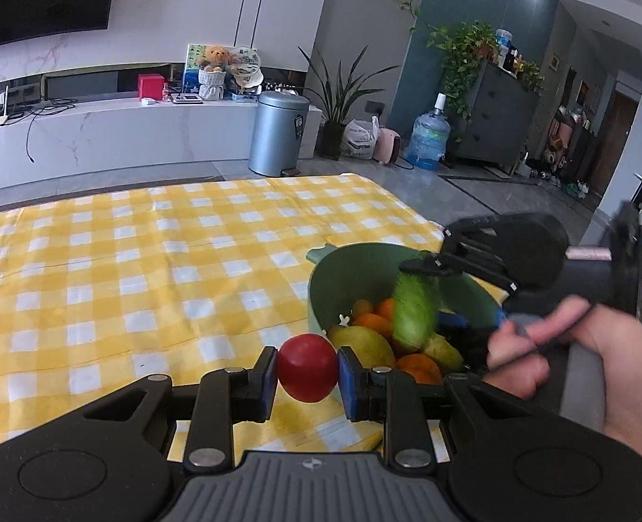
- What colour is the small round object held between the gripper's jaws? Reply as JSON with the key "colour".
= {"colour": "red"}
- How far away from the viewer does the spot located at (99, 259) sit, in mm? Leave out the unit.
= 338
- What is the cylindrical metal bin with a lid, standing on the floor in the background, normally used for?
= It is normally used for holding rubbish until it is thrown out.
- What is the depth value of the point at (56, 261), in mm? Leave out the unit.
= 315
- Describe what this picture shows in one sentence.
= A black gripper holds a small round red item over a table with a yellow and white checked cloth, next to a green bowl of fruit and vegetables, while a hand holds another black device on the right in a living room.
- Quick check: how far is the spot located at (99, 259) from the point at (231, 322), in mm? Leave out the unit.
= 177
